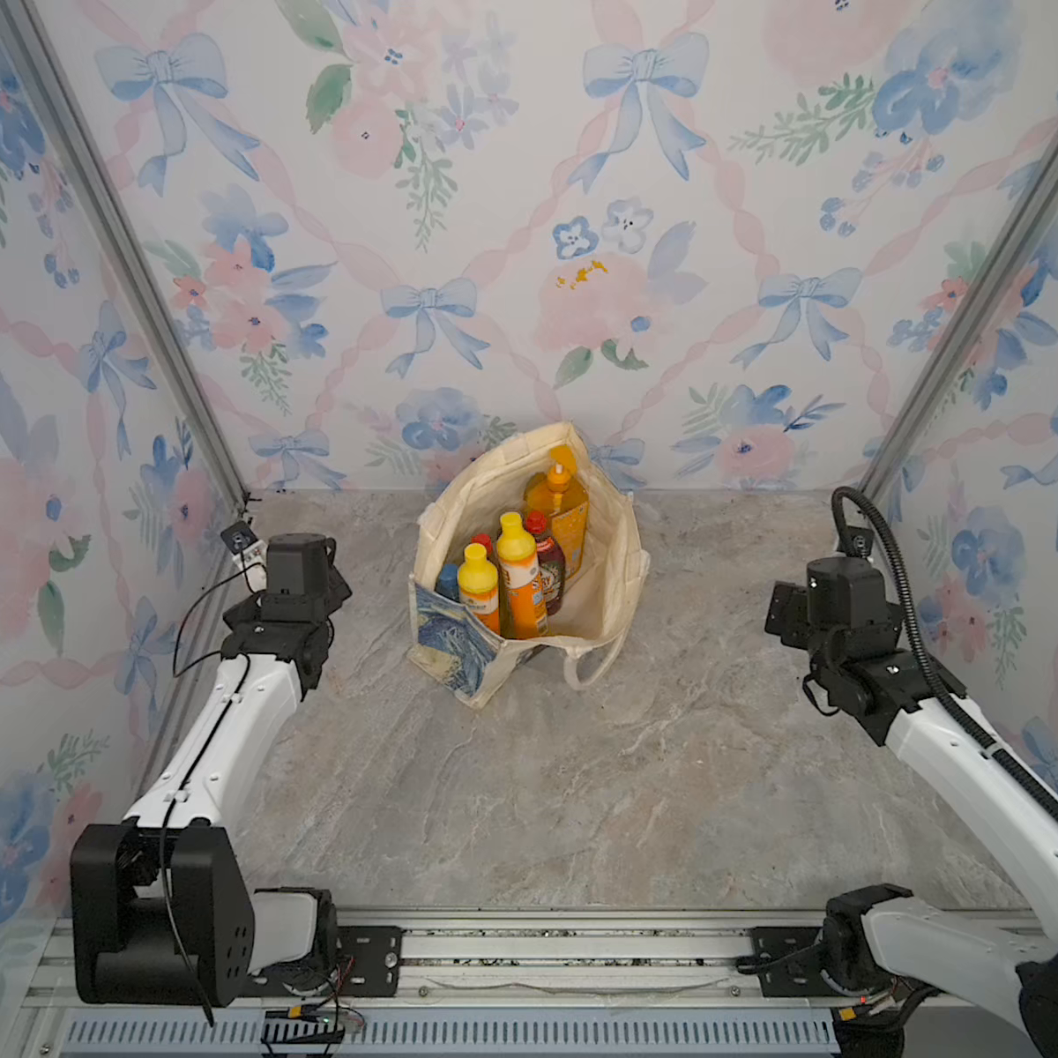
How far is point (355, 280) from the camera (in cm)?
95.8
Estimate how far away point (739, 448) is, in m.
1.204
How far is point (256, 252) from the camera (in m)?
0.925
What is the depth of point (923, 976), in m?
0.596
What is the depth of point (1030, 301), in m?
0.889
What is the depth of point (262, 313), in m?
0.993
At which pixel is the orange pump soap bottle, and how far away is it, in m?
(562, 501), 1.000 m
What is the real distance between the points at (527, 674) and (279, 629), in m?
0.464
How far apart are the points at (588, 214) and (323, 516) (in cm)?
67.0
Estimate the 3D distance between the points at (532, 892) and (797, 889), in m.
0.328
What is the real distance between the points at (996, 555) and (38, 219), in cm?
131.6
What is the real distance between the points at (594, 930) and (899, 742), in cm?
44.1
